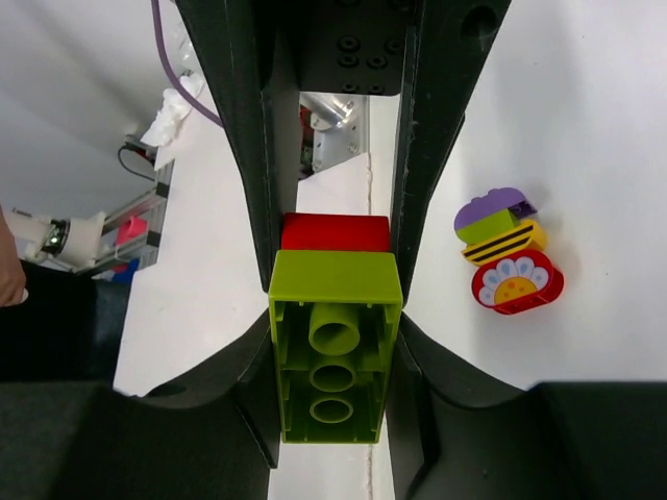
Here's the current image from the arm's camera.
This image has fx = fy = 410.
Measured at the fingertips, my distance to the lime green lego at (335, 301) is 0.05 m.
